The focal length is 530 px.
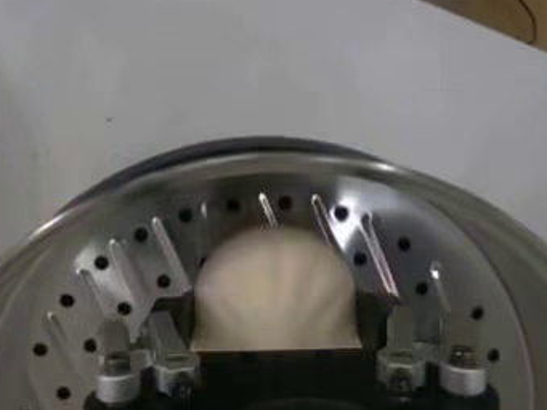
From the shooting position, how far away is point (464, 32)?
399 millimetres

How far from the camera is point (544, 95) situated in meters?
0.413

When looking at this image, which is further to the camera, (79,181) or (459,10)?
(459,10)

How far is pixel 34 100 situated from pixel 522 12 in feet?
3.468

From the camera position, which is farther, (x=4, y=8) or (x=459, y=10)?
(x=459, y=10)

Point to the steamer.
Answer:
[146, 184]

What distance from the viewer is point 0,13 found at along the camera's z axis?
1.195ft

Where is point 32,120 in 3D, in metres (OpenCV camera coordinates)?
(-0.175, -0.061, 0.381)

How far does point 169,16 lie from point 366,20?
0.145m

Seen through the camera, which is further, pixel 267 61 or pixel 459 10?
pixel 459 10

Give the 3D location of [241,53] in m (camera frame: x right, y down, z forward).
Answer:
(-0.024, -0.111, 0.387)

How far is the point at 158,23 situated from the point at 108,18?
3.5 cm

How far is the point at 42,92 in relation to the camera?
37.8cm

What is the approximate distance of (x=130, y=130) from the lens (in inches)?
15.32

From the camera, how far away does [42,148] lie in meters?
0.385

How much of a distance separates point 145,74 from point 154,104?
23 millimetres

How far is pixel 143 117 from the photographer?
38.9 cm

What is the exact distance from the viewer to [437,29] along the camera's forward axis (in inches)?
15.64
